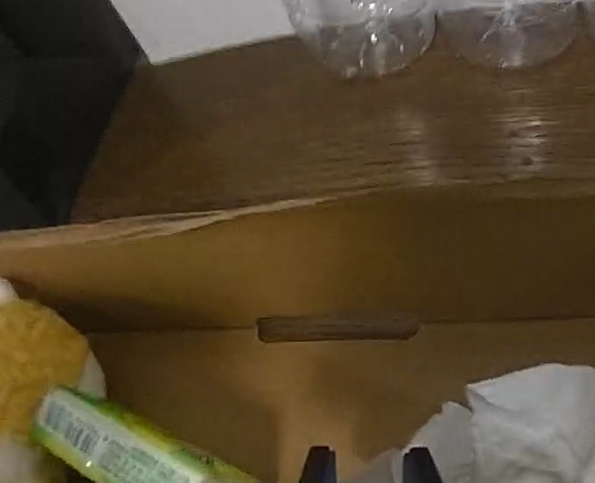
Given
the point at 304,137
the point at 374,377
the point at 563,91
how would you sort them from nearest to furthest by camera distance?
1. the point at 374,377
2. the point at 563,91
3. the point at 304,137

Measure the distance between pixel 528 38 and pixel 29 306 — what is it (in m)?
0.224

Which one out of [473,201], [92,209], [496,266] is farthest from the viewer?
[92,209]

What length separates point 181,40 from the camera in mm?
344

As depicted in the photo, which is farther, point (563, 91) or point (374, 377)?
point (563, 91)

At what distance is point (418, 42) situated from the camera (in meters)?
0.276

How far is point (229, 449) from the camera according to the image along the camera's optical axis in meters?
0.208

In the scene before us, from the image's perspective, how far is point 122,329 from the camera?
246mm

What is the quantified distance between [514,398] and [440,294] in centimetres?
6.0

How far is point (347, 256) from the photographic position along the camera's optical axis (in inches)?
7.17

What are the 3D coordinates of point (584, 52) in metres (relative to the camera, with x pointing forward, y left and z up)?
(0.256, -0.122, 0.085)

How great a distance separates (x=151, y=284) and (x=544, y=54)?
18.7 cm

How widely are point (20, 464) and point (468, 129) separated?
205mm

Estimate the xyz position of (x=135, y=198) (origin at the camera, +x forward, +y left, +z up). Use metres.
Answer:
(0.299, 0.076, 0.021)

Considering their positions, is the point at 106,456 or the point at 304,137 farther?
the point at 304,137

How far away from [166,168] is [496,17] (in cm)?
16.3

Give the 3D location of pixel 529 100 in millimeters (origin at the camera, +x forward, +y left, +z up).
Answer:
(252, -94, 60)

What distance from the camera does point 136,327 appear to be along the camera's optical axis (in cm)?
24.2

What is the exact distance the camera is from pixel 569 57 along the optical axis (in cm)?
25.7

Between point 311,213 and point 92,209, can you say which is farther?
point 92,209

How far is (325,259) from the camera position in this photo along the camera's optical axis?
0.185 meters

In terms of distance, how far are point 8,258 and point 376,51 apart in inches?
6.88

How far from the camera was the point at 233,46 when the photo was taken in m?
0.338
